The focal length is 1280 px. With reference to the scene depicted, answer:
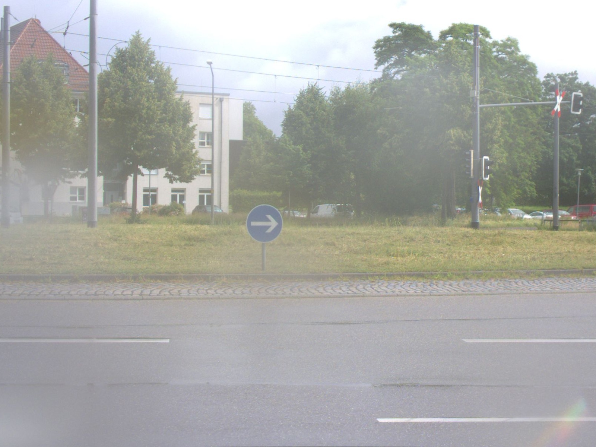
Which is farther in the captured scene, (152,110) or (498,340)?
(152,110)

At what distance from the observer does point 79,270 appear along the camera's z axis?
18.7m

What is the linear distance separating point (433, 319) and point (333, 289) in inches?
199

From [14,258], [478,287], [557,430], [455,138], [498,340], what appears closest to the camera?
[557,430]

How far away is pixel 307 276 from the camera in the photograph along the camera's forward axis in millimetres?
19492

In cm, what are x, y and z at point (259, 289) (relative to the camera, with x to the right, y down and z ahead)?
(-54, 90, 1764)

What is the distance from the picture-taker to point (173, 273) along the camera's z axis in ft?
61.9

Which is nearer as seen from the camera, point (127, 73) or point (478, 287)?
point (478, 287)

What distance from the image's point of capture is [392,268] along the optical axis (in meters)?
20.1

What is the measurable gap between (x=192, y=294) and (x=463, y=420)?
8.88 meters

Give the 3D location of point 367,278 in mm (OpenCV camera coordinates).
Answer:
(1062, 839, 19540)

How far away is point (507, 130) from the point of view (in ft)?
249

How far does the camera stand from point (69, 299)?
16.6 meters

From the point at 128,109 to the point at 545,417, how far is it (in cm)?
7140

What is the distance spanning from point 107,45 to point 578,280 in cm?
2613

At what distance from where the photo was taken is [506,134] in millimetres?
75675

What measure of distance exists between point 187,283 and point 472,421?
34.2 feet

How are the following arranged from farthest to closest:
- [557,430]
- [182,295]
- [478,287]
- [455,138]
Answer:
[455,138] > [478,287] > [182,295] > [557,430]

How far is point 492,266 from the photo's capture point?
20.9 m

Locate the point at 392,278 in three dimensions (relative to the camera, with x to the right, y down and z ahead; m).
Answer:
(1.45, 0.84, 19.51)

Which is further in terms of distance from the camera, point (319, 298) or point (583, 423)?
point (319, 298)

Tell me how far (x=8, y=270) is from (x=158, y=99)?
6119cm

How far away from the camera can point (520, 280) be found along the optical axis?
65.8ft
